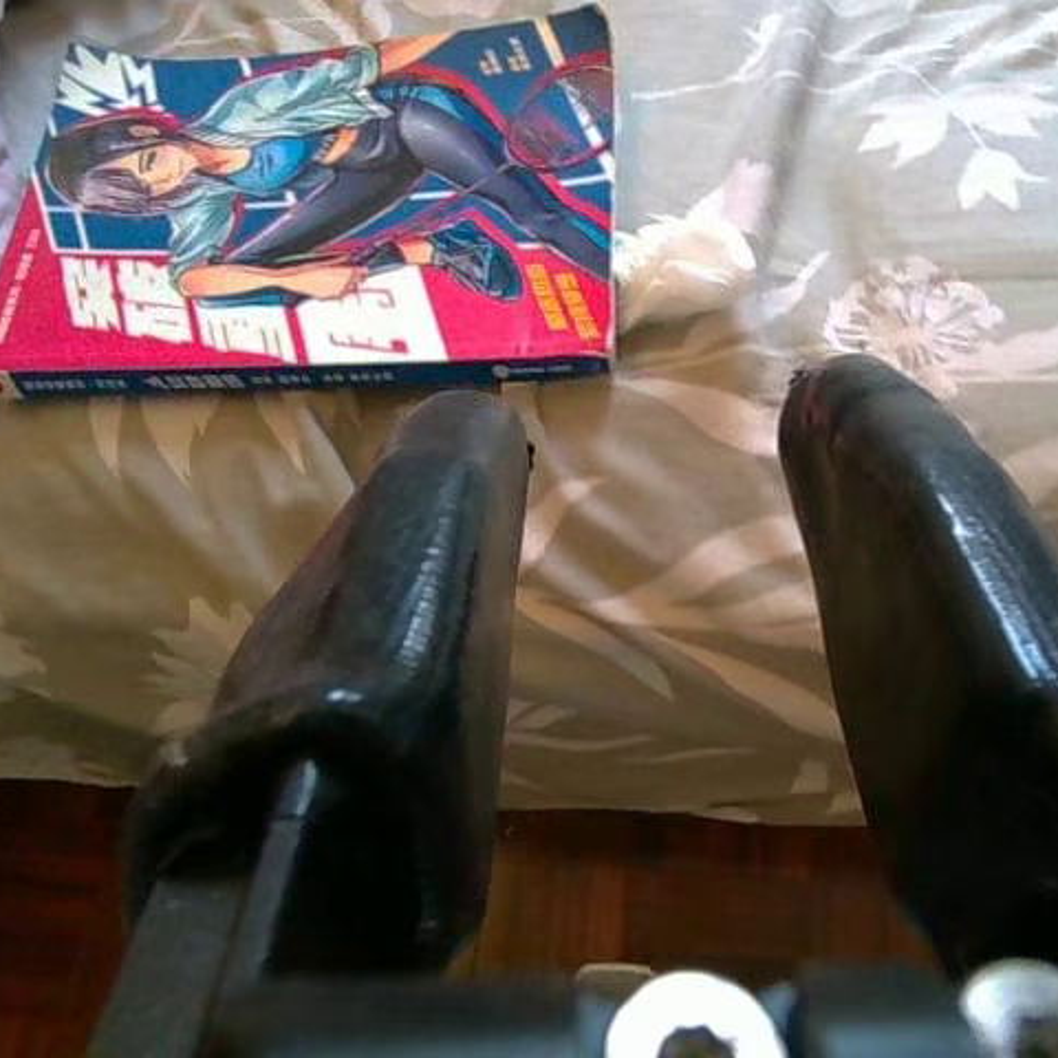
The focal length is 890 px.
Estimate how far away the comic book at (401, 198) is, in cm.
31.1
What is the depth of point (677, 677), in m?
0.29
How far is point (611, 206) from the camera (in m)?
0.29
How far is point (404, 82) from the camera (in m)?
0.33
